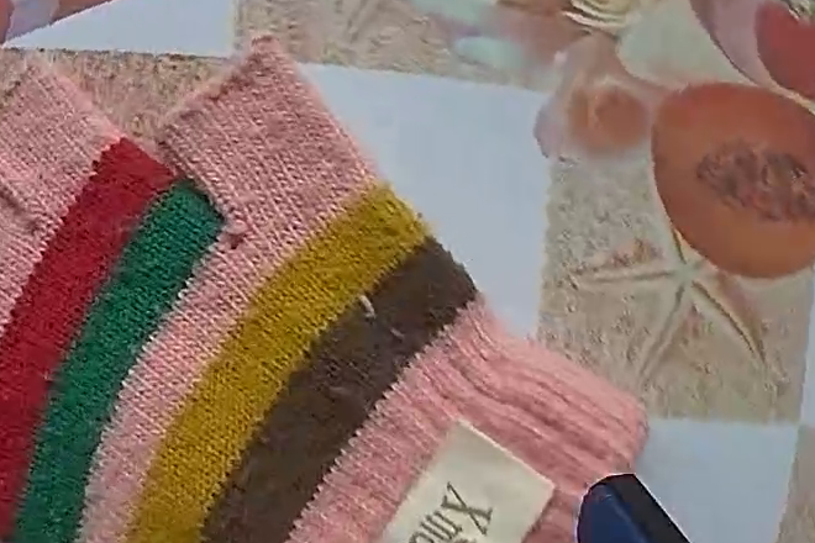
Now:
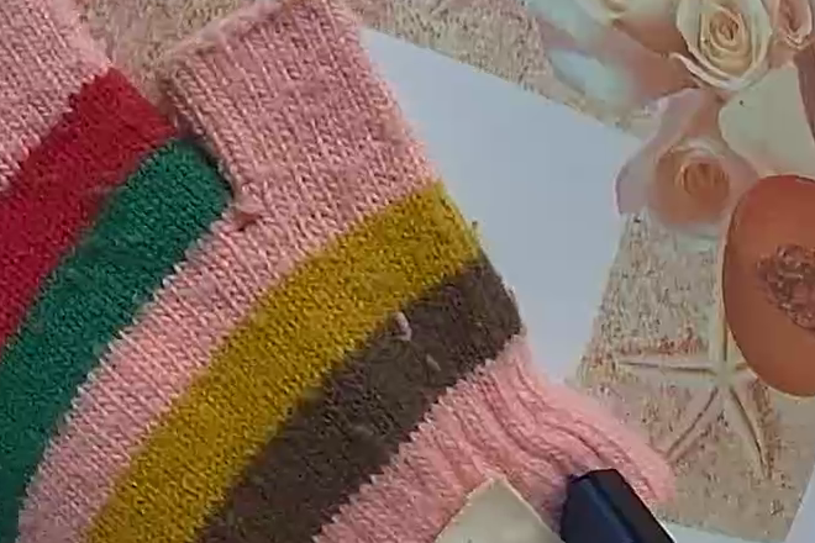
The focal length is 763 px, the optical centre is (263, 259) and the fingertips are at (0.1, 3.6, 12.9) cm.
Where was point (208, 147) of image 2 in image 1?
[199, 187]
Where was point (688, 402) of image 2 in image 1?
[657, 305]
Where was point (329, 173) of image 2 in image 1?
[295, 193]
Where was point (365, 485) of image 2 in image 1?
[352, 439]
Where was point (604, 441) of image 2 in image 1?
[566, 388]
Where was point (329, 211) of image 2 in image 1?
[298, 223]
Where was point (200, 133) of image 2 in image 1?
[192, 178]
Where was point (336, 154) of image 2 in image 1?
[299, 178]
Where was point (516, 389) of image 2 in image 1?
[476, 347]
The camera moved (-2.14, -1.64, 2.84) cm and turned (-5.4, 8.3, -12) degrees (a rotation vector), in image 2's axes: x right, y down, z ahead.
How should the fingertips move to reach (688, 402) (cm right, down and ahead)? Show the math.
Match in image 1: (657, 305)
Lens distortion: too large to triangulate
Depth: about 12.1 cm
Right of the camera: about 7.7 cm
Down from the camera: about 2.6 cm
Offset = (right, down, depth) - fingertips = (7.7, 2.6, 12.1) - (0.1, 3.6, 12.9) = (7.6, -1.0, -0.8) cm
If I closed now, would that point be between the fingertips? no
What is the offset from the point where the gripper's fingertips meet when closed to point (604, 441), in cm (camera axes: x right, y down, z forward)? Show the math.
Match in image 1: (566, 388)
Lens distortion: large, but it has little effect on this depth
Corrected for the turn = (566, 388) rotated by (5.4, -8.3, 12) degrees = (418, 357)
Shift in x = 418 - 604 = -186 px
Pixels from centre = 418 - 263 = 155 px
Depth = (focal length * move right - pixels from centre * move ahead) / shift = (763 * (-2.14) - 155 * 2.84) / (-186) = (-1632.82 - 440.2) / (-186) = -2073.02 / (-186) = 11.1 cm
Right of the camera: about 5.4 cm
Down from the camera: about 2.9 cm
Offset = (right, down, depth) - fingertips = (5.4, 2.9, 11.1) - (0.1, 3.6, 12.9) = (5.3, -0.7, -1.8) cm
If I closed now, would that point be between the fingertips? no
